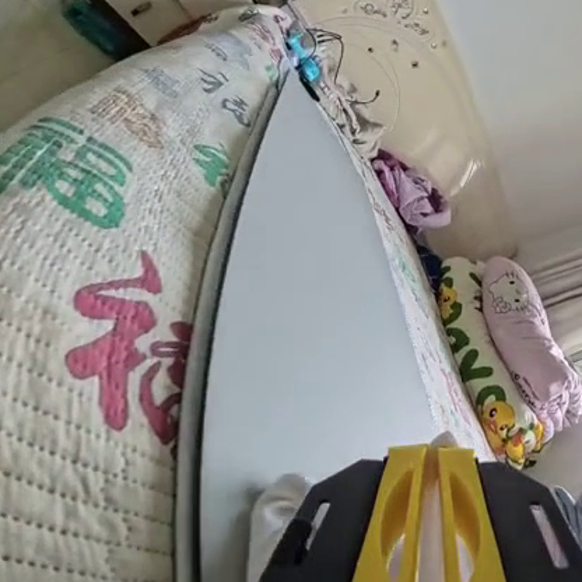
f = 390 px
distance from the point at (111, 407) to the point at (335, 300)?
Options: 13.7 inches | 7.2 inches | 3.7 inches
13.7 inches

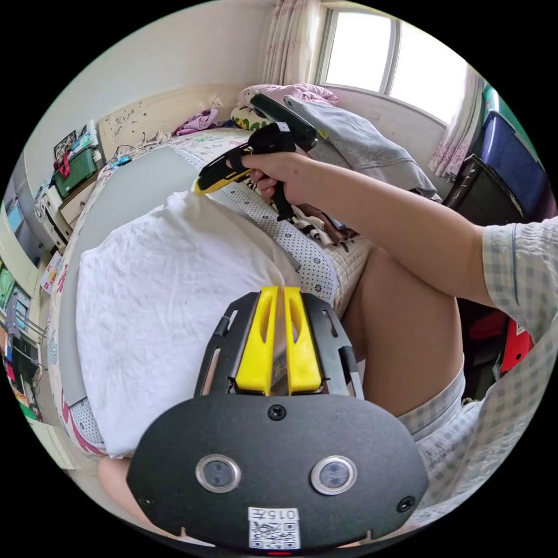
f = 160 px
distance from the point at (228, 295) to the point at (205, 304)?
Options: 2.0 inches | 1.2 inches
1.2 inches

